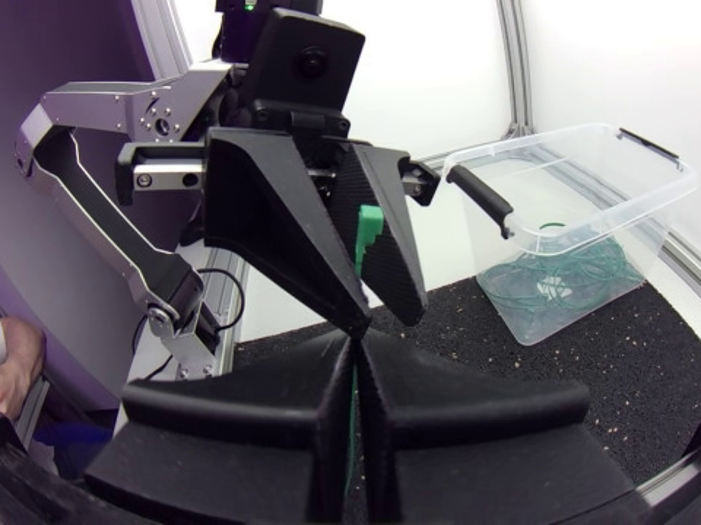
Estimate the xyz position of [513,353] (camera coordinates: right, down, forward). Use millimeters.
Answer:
(183, 105, 334)

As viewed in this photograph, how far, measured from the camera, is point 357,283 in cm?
9.0

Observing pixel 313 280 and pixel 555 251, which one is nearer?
pixel 313 280

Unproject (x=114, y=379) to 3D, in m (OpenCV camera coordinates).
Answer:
(-1.089, 0.557, 1.182)

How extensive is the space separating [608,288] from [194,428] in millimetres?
428

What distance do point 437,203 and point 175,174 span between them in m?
0.583

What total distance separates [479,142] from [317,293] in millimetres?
774

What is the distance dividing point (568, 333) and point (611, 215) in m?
0.176

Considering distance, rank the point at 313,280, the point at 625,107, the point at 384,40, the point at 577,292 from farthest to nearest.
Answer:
the point at 384,40 > the point at 625,107 > the point at 577,292 > the point at 313,280

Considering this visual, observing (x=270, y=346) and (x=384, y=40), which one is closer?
(x=270, y=346)

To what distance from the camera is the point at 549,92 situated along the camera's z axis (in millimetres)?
566

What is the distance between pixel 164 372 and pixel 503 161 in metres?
0.576

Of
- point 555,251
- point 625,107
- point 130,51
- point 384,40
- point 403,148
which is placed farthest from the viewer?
point 130,51

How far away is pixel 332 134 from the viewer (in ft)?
0.484

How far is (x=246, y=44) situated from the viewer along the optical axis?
0.551 ft

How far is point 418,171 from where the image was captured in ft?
0.593

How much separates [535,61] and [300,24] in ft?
2.352

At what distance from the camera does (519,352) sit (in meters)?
0.332

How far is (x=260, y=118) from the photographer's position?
131 millimetres

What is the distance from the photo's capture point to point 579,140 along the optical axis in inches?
13.96

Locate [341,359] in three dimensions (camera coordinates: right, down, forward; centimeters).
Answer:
(-0.2, 2.3, 7.6)

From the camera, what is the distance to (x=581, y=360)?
292 mm

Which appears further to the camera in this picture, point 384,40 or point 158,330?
point 384,40
